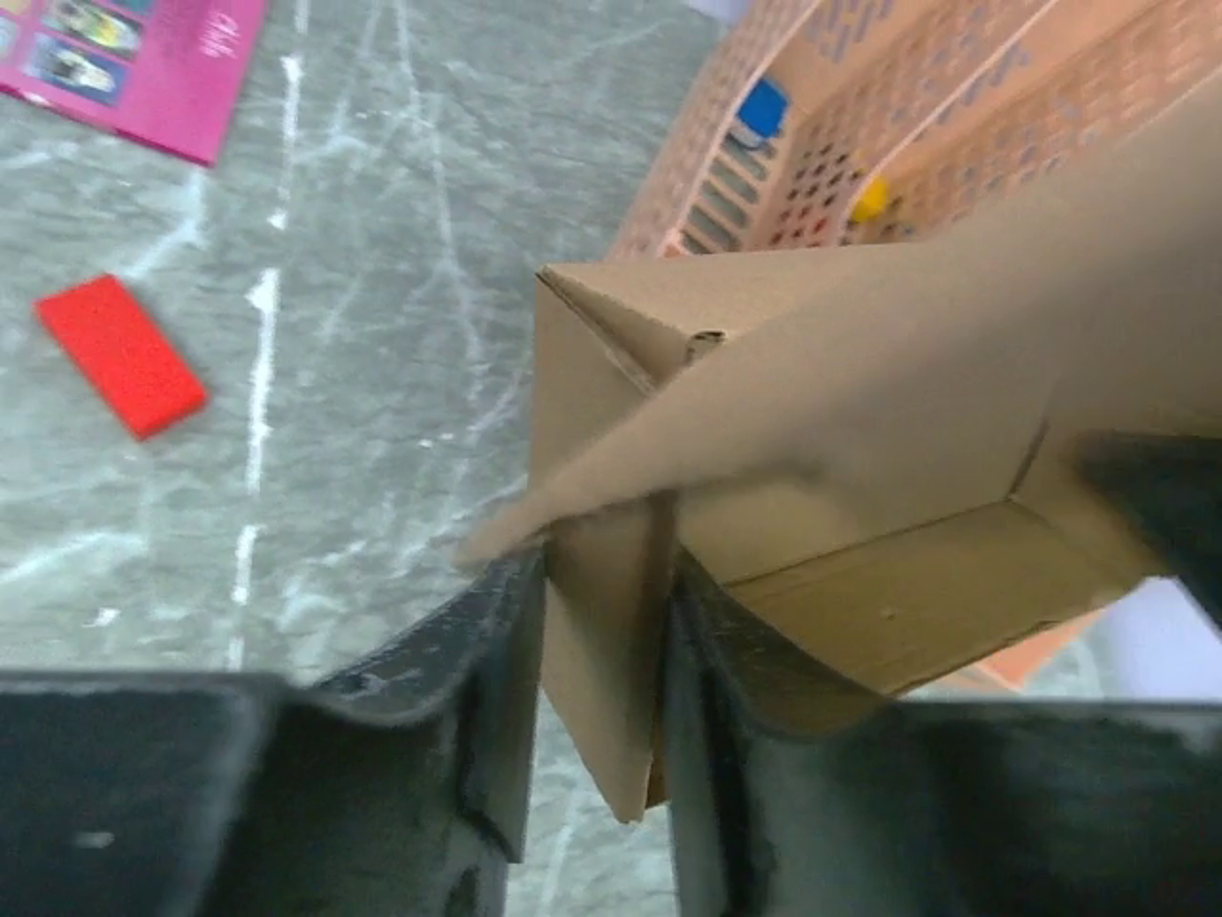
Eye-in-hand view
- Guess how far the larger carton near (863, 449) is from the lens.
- It's 21.9 centimetres away.
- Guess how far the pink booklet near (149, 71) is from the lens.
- It's 31.1 centimetres away.
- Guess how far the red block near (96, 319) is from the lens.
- It's 26.9 centimetres away.
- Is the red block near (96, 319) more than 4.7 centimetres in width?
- nope
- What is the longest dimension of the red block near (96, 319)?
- It's about 5.9 centimetres long.
